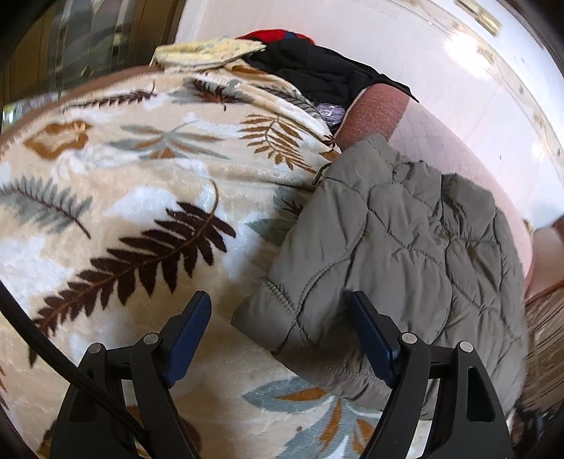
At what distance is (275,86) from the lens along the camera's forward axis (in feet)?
1.329

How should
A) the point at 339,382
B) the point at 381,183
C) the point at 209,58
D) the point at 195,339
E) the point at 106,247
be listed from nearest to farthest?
the point at 195,339 < the point at 339,382 < the point at 106,247 < the point at 381,183 < the point at 209,58

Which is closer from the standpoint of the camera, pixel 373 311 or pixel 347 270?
pixel 373 311

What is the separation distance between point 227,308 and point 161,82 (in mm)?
471

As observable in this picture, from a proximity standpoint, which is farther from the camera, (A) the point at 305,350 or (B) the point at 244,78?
(B) the point at 244,78

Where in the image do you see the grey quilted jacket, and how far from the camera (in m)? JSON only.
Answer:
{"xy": [398, 254], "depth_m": 0.142}

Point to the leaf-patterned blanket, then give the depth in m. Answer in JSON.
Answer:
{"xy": [140, 197], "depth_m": 0.155}

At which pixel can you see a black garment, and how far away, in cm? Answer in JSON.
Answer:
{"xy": [317, 73], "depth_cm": 43.7}

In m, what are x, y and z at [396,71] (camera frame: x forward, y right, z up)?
(0.463, 0.365, 0.517)

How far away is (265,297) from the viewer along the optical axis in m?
0.119

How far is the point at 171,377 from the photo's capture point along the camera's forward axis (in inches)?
2.28

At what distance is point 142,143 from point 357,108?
1.427 feet

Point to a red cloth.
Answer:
[271,35]

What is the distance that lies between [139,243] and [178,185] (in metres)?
0.065

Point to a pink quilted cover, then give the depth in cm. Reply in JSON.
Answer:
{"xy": [440, 138], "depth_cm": 35.0}

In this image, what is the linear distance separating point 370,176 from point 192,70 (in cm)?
50.5

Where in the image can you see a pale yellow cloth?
(208, 51)

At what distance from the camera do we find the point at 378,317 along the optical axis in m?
0.089

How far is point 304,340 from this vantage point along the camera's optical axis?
114 millimetres

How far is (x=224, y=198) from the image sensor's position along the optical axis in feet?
0.676

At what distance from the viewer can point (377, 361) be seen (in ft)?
0.238

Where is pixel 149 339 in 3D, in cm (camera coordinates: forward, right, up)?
(6.8, -5.2, -4.1)

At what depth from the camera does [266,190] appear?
24.7 cm
